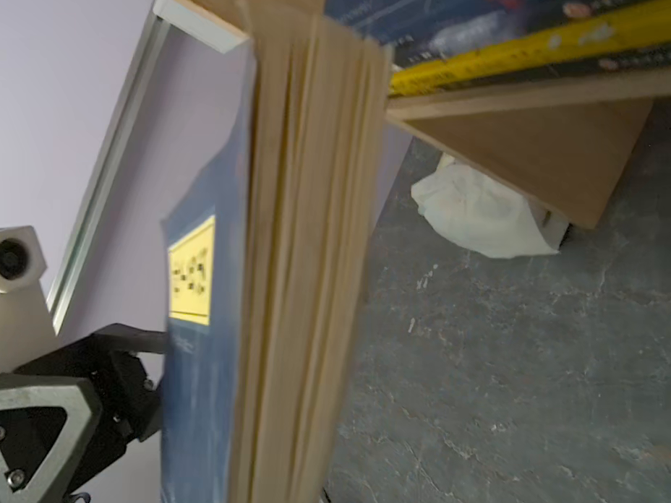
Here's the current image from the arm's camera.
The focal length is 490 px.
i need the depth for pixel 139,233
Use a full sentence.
In this image, the depth of pixel 139,233 is roughly 64.4 cm.

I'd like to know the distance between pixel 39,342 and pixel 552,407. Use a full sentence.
Pixel 39,342 and pixel 552,407 are 37.9 cm apart.

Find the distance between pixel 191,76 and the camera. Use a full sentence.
Pixel 191,76 has a depth from the camera of 64.0 cm.

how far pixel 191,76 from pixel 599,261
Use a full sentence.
Measured point to point, pixel 191,76 and pixel 599,261 are 50.4 cm apart.

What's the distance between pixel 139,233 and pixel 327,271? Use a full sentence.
The 3D distance between pixel 139,233 and pixel 327,271 comes to 64.4 cm.

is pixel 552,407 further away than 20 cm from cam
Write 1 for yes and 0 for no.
1

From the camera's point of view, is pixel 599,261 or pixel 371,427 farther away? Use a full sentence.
Given pixel 371,427 and pixel 599,261, the farther one from the lens is pixel 371,427.

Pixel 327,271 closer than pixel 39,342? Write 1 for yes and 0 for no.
1

